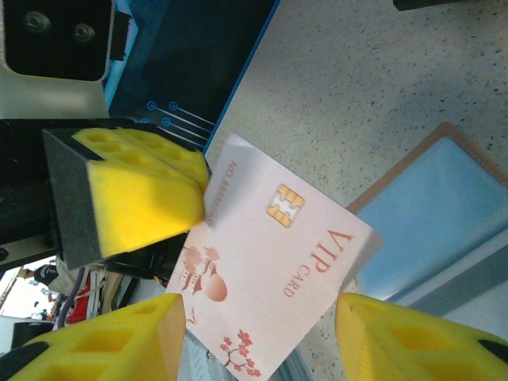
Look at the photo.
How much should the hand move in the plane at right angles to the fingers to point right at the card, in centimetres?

right by 0.5cm, up by 1.4cm

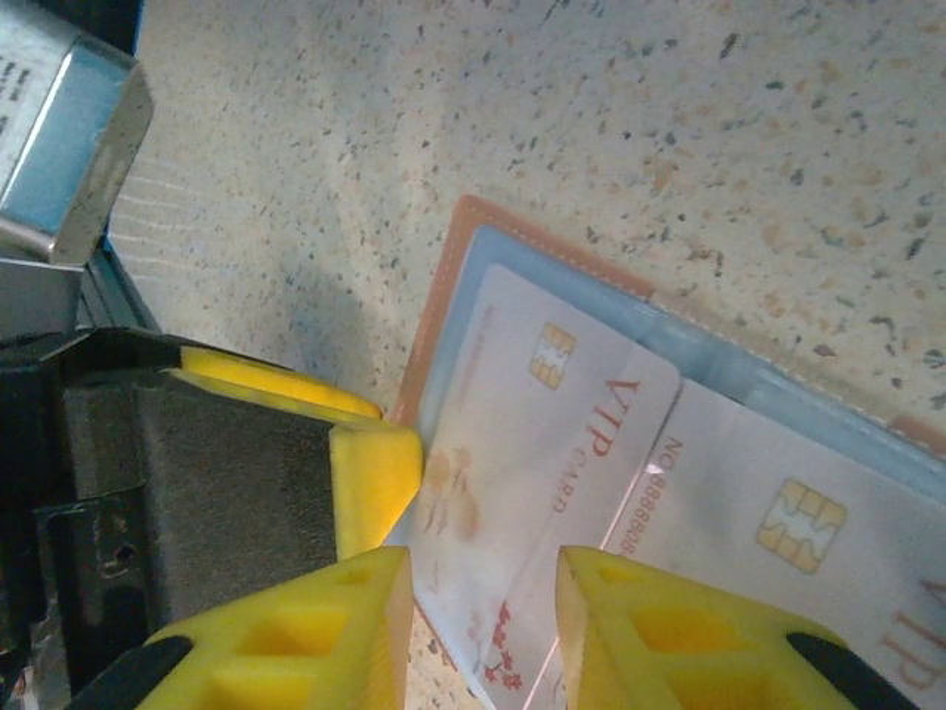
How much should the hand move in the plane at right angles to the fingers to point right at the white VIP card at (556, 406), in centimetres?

right by 1.6cm, up by 0.7cm

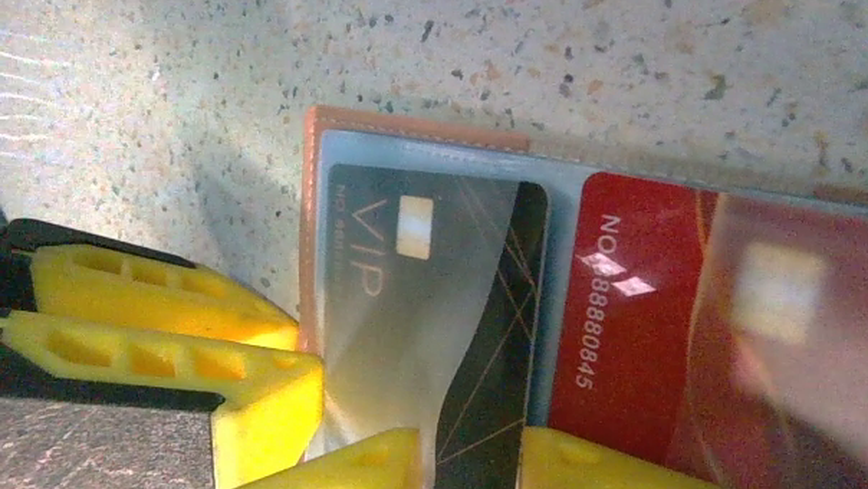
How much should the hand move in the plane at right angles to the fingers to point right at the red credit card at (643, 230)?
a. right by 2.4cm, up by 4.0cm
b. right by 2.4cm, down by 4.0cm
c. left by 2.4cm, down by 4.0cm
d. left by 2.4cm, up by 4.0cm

a

